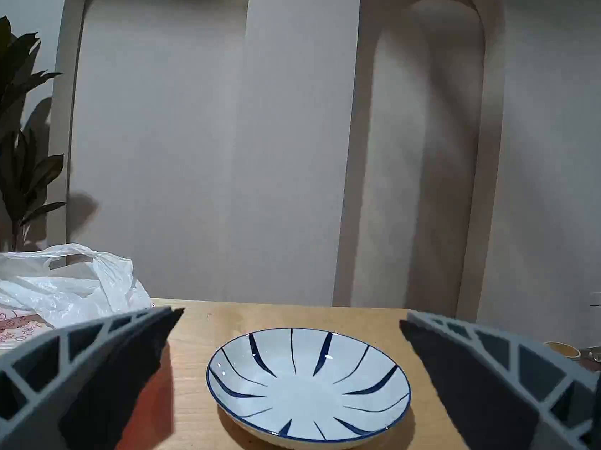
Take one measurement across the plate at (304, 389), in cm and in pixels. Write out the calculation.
Physical size ≈ 19.7 cm
Edges: (206, 375), (409, 404)
Size in pixels = √((409 − 206)² + (404 − 375)²) = 205 px
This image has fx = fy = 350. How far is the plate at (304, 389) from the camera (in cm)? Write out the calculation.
Depth = focal length × physical size ÷ size in pixels = 350 × 19.7 ÷ 205 = 33.6 cm
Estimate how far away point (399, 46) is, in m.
1.766
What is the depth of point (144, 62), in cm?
158.5
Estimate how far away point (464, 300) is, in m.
1.939
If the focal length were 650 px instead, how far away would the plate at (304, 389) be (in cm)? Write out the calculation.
Depth = focal length × physical size ÷ size in pixels = 650 × 19.7 ÷ 205 = 62.5 cm
